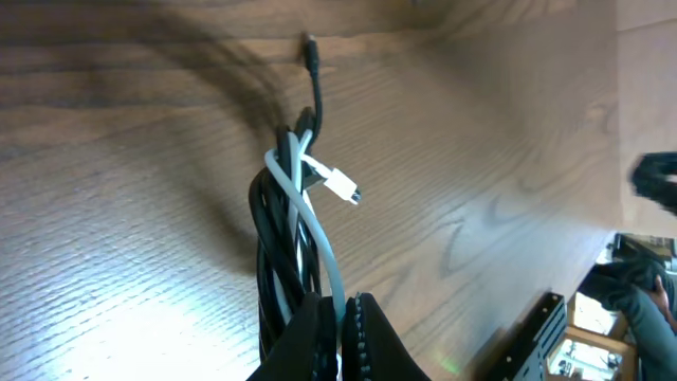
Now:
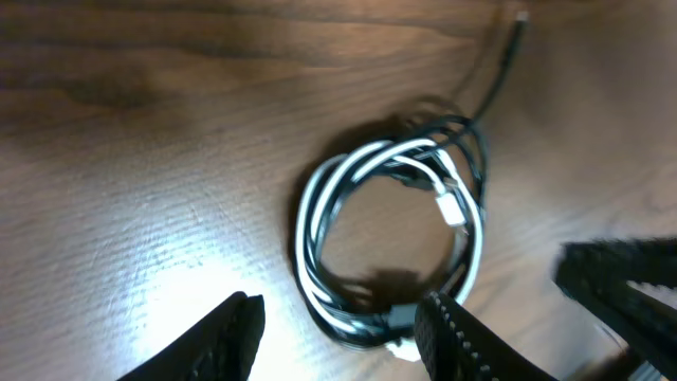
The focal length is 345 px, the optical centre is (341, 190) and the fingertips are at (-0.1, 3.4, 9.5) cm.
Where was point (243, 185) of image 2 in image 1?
[128, 219]
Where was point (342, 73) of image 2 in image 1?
[213, 110]
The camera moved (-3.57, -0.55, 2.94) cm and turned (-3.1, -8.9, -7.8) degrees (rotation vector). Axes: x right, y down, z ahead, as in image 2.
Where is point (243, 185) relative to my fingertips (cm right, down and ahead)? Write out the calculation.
Same point in image 1: (128, 219)
Lens distortion: small
Corrected for the turn = (128, 219) rotated by (3.1, 8.9, 7.8) degrees = (196, 175)
Disparity in x = 196 - 243 = -47 px
Pixels from centre = 196 - 341 = -145 px
Depth = (focal length * move right - pixels from centre * move ahead) / disparity = (345 * (-3.57) - (-145) * 2.94) / (-47) = (-1231.65 - (-426.3)) / (-47) = -805.35 / (-47) = 17.1 cm
Right of the camera = (x - centre x) * depth / focal length = (243 - 341) * 17.1 / 345 = -4.9 cm
Down from the camera = (y - centre y) * depth / focal length = (185 - 190) * 17.1 / 345 = -0.2 cm
Offset = (right, down, depth) - fingertips = (-4.9, -0.2, 17.1) - (-0.1, 3.4, 9.5) = (-4.8, -3.6, 7.6) cm
Between the fingers? no
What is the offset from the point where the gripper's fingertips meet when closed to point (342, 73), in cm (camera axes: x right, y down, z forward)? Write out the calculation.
Same point in image 1: (213, 110)
Lens distortion: small
Corrected for the turn = (213, 110) rotated by (3.1, 8.9, 7.8) degrees = (282, 81)
Disparity in x = 282 - 342 = -60 px
Pixels from centre = 282 - 341 = -59 px
Depth = (focal length * move right - pixels from centre * move ahead) / disparity = (345 * (-3.57) - (-59) * 2.94) / (-60) = (-1231.65 - (-173.46)) / (-60) = -1058.19 / (-60) = 17.6 cm
Right of the camera = (x - centre x) * depth / focal length = (342 - 341) * 17.6 / 345 = 0.1 cm
Down from the camera = (y - centre y) * depth / focal length = (73 - 190) * 17.6 / 345 = -6.0 cm
Offset = (right, down, depth) - fingertips = (0.1, -6.0, 17.6) - (-0.1, 3.4, 9.5) = (0.2, -9.4, 8.1) cm
Between the fingers? no
